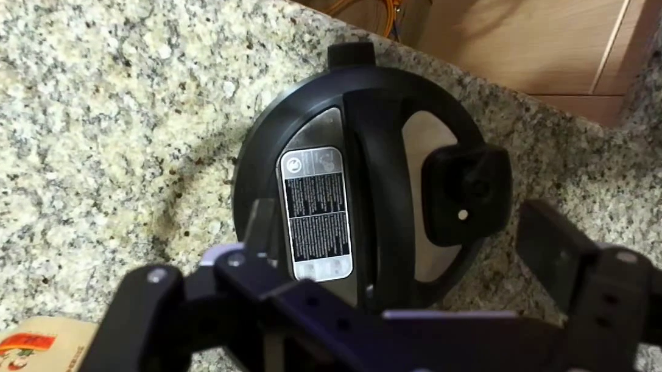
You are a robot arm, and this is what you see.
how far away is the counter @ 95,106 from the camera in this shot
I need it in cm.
~33.9 cm
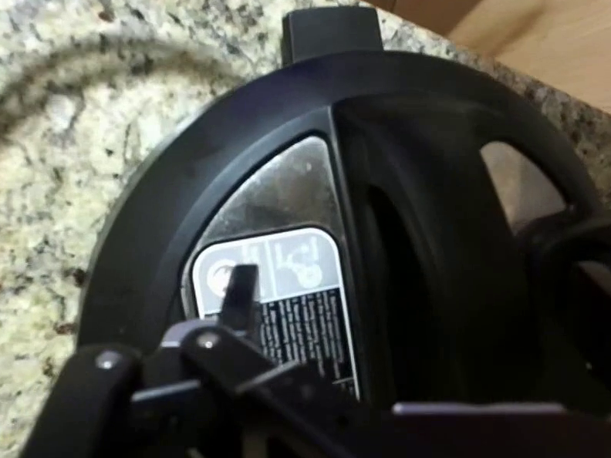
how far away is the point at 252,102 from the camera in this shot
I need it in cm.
~17.9 cm
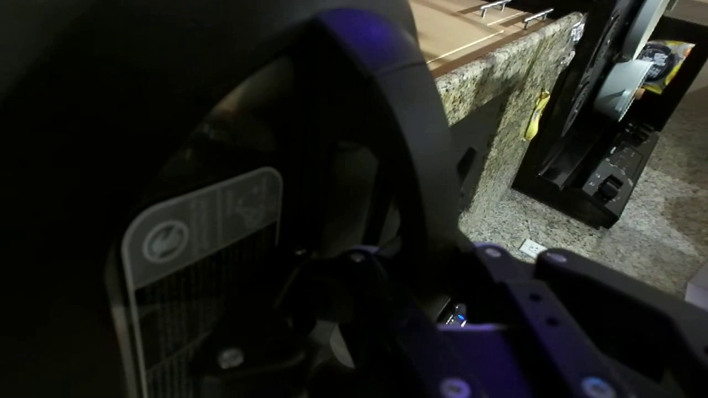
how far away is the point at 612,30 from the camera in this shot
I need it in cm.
~117.9 cm
